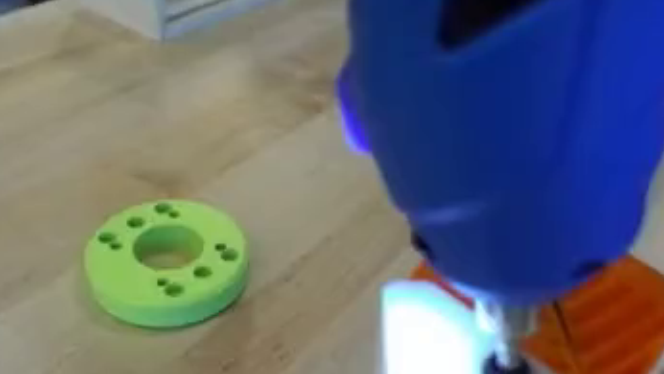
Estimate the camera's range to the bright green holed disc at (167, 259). 0.403m.
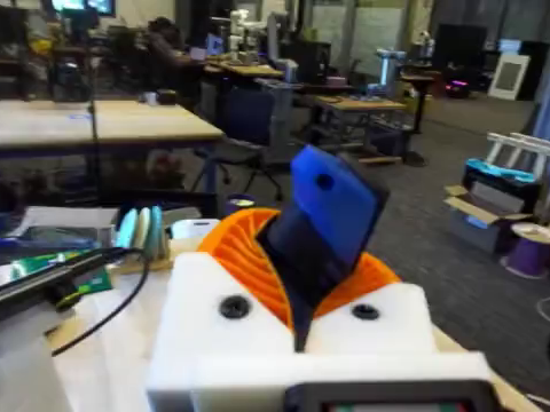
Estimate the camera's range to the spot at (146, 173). 2.935m.
